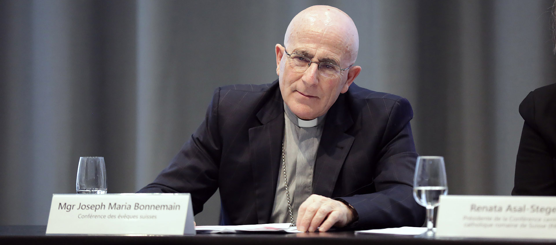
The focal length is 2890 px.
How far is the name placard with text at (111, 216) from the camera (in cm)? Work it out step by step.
Edge pixels: (48, 215), (193, 215)
True size ≈ 29.9 cm
Size in the image = 193 - 48 = 145 px
Depth = focal length · true size / size in the image = 2890 · 29.9 / 145 = 595.9 cm
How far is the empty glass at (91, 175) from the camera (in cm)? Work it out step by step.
Edge pixels: (91, 156), (91, 193)
True size ≈ 8.0 cm
Size in the image = 193 - 156 = 37 px
Depth = focal length · true size / size in the image = 2890 · 8.0 / 37 = 624.9 cm
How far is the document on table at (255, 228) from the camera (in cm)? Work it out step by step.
Edge pixels: (195, 230), (296, 228)
True size ≈ 21.1 cm
Size in the image = √((296 - 195)² + (230 - 228)²) = 101 px
Depth = focal length · true size / size in the image = 2890 · 21.1 / 101 = 603.8 cm
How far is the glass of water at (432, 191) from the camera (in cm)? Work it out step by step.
Edge pixels: (431, 156), (429, 237)
True size ≈ 16.6 cm
Size in the image = √((431 - 429)² + (237 - 156)²) = 81 px
Depth = focal length · true size / size in the image = 2890 · 16.6 / 81 = 592.3 cm
